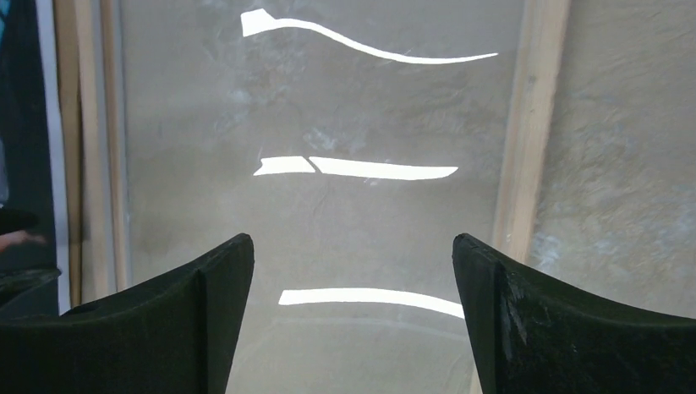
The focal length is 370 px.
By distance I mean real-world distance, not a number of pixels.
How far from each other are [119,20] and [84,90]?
0.07m

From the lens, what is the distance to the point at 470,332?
0.417ft

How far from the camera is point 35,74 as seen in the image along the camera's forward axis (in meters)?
0.32

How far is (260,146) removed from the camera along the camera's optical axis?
0.27 m

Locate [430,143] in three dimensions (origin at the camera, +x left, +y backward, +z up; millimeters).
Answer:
(-53, -237, 35)

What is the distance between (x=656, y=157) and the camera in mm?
202

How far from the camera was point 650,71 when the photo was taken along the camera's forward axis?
0.648 ft

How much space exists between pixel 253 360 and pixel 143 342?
0.844 feet

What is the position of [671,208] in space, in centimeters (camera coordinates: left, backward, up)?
(-18.5, -20.3, -0.6)

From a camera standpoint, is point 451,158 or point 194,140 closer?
point 451,158

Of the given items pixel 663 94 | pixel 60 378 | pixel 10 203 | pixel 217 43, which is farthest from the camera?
pixel 10 203

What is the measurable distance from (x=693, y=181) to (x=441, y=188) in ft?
0.45

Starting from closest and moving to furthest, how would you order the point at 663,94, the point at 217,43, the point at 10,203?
the point at 663,94, the point at 217,43, the point at 10,203

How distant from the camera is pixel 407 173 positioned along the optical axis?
0.24 m

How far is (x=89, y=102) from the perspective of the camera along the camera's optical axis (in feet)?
1.02

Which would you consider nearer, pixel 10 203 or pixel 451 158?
pixel 451 158

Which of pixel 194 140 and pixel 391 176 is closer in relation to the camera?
pixel 391 176

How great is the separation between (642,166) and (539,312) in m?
0.18

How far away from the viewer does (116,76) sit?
0.984ft

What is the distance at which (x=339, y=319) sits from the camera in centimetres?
27.5

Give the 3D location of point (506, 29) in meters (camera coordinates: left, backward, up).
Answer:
(-0.094, -0.215, 0.099)

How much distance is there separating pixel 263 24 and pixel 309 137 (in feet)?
0.28
